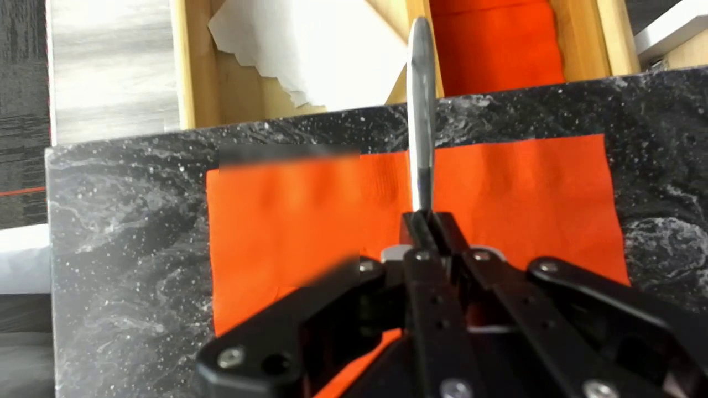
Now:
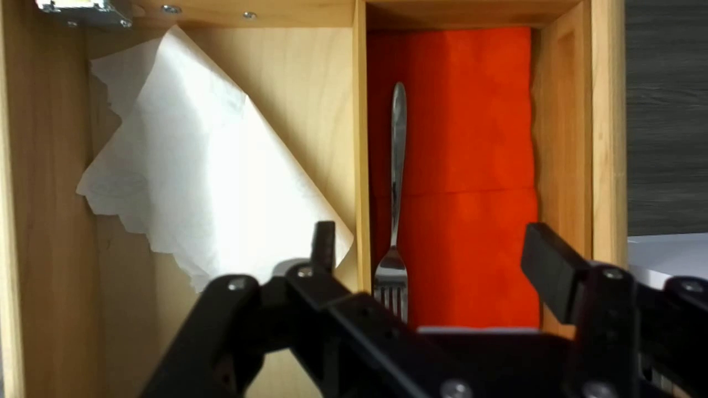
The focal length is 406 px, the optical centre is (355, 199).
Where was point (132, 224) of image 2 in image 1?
[244, 59]
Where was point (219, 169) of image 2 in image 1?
[306, 12]
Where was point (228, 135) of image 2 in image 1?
out of view
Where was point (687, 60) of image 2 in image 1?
hidden
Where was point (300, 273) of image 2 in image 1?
on the gripper
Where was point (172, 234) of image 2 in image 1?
[274, 64]
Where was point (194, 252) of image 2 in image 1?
[291, 76]
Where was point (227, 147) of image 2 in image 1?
out of view
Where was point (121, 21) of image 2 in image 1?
out of view
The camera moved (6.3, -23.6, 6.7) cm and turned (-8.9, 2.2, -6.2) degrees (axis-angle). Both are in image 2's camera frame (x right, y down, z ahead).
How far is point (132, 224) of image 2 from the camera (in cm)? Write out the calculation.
In image 1: (244, 59)
Lens distortion: small
Without the rotation = (244, 59) rotated by (8.9, -2.2, 6.2) degrees = (239, -32)
Shift in y = -32 − 224 = -256 px
Pixels from centre = -32 − 199 = -231 px
Depth = (focal length × move down − pixels from centre × move ahead) / shift = (406 × (-23.6) − (-231) × 6.7) / (-256) = (-9581.6 − (-1547.7)) / (-256) = -8033.9 / (-256) = 31.4 cm
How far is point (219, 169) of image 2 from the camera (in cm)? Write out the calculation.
In image 1: (306, 12)
Lens distortion: small
Without the rotation = (306, 12) rotated by (8.9, -2.2, 6.2) degrees = (311, -78)
Shift in y = -78 − 169 = -247 px
Pixels from centre = -78 − 199 = -277 px
Depth = (focal length × move down − pixels from centre × move ahead) / shift = (406 × (-23.6) − (-277) × 6.7) / (-247) = (-9581.6 − (-1855.9)) / (-247) = -7725.7 / (-247) = 31.3 cm
